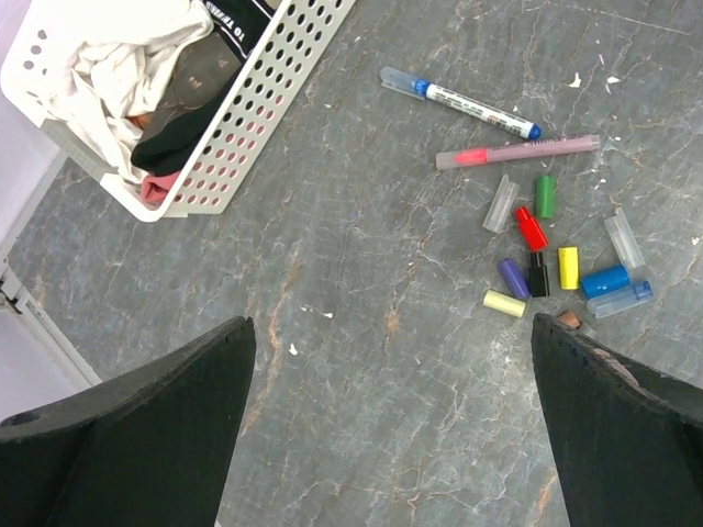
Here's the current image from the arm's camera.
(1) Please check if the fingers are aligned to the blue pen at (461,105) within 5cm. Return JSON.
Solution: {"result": false}
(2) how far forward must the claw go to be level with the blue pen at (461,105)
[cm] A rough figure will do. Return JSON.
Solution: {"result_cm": 24}
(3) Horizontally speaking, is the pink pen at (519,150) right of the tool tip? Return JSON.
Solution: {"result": true}
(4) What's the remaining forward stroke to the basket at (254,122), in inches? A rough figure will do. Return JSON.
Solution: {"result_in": 10}
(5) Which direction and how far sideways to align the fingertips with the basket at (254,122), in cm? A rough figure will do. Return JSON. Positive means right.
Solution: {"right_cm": -11}
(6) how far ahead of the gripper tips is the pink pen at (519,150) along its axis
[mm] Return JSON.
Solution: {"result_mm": 205}
